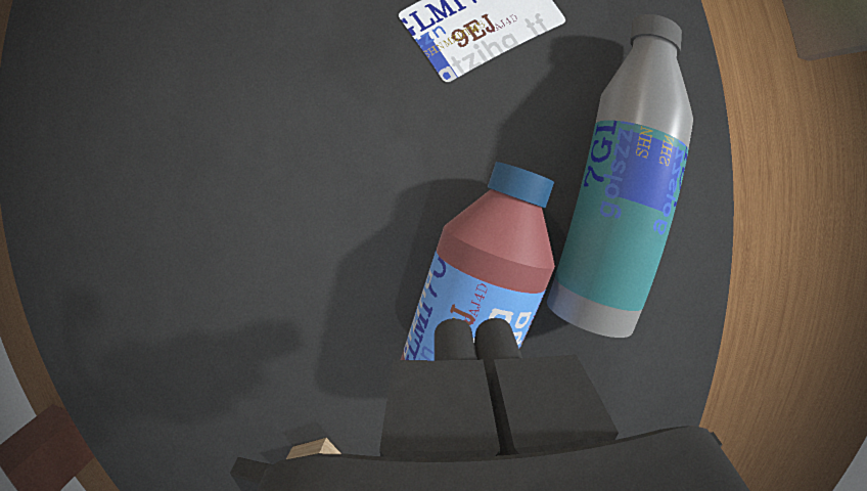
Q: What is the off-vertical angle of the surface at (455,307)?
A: 61 degrees
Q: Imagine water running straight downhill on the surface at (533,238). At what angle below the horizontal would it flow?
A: 41 degrees
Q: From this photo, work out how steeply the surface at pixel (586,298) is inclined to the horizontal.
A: 40 degrees
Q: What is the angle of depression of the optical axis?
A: 77 degrees
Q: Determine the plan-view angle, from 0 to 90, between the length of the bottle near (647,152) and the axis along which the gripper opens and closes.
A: 77 degrees
